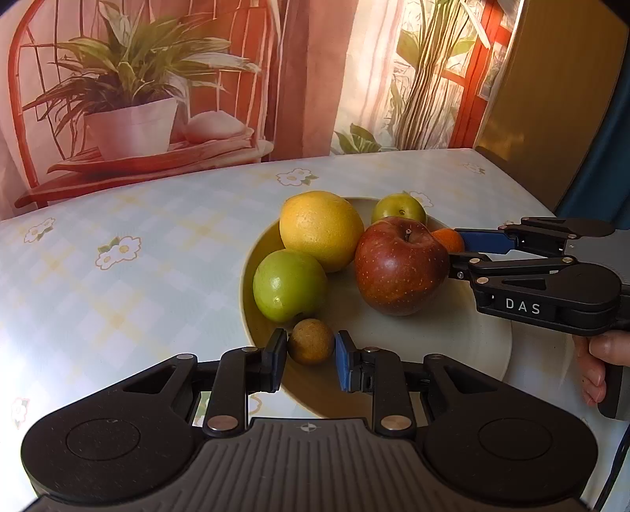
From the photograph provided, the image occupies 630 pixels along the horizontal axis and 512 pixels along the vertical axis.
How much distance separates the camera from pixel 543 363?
184mm

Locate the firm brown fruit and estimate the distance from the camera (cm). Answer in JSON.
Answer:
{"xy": [310, 340], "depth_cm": 14.9}

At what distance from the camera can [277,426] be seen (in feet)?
0.194

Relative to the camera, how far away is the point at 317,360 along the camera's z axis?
0.150 meters

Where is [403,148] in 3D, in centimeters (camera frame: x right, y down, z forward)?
(19.2, -24.0, 54.7)

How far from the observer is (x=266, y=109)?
0.394m

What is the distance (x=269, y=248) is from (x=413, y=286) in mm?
103

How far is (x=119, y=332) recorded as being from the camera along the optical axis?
172 mm

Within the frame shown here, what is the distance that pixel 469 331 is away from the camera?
19.4 cm

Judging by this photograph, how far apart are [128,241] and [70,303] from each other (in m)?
0.079

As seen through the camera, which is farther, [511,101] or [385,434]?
[511,101]

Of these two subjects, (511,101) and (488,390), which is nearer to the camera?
(488,390)

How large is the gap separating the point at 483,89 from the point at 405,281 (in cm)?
61.4

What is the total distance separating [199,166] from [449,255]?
0.373 m

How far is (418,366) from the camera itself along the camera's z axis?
0.307 feet

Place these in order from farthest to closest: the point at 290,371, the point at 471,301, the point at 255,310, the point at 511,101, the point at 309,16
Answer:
the point at 511,101 > the point at 309,16 > the point at 471,301 > the point at 255,310 > the point at 290,371

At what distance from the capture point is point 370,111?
466mm

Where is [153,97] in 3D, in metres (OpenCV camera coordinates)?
(-0.208, -0.226, 0.308)
